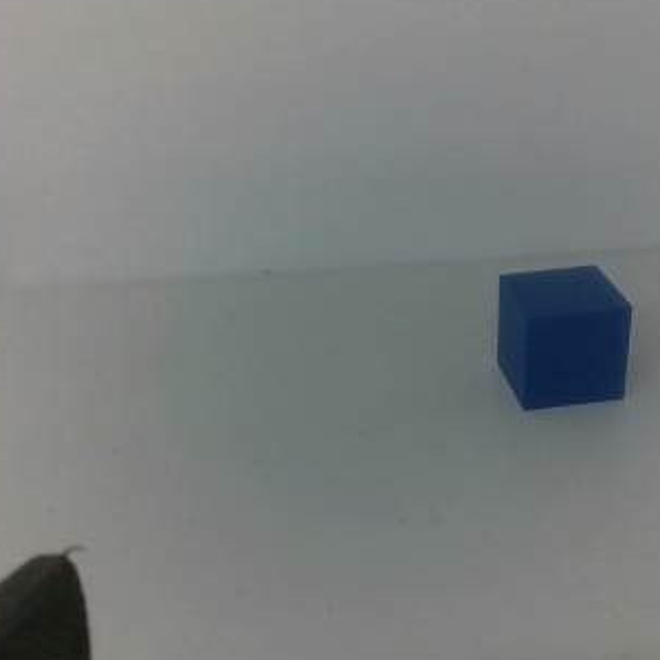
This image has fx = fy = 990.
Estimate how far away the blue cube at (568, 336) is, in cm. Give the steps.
Actual size ≈ 6.4 cm
Edge pixels: (498, 343), (630, 331)
Size in the image = sqrt((630 - 498)^2 + (343 - 331)^2) = 133 px
Distance from the camera = focal length * actual size / size in the image = 990 * 6.4 / 133 = 47.6 cm
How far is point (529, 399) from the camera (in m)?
0.474
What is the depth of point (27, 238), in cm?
60.8
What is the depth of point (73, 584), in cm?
11.3
